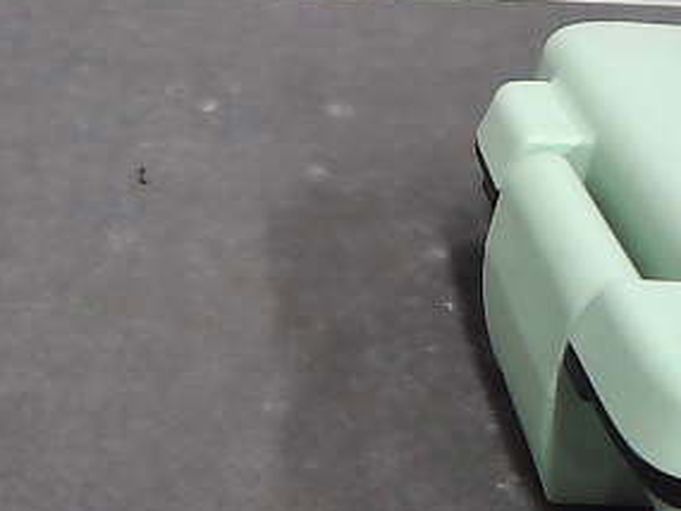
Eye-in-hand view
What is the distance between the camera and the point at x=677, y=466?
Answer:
22.7 cm
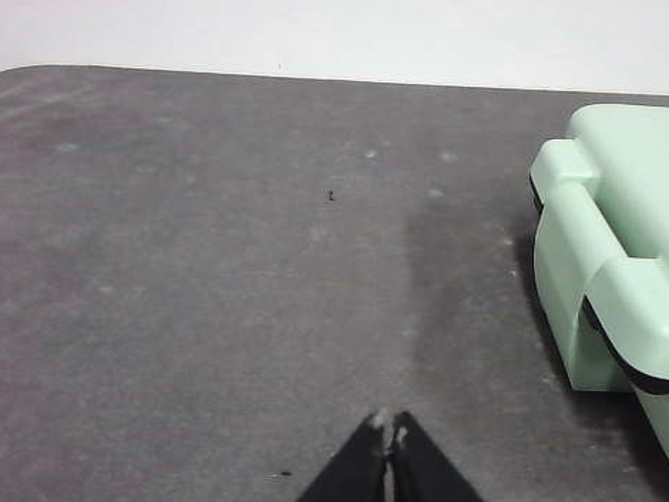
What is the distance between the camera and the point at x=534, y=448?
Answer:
26.4 cm
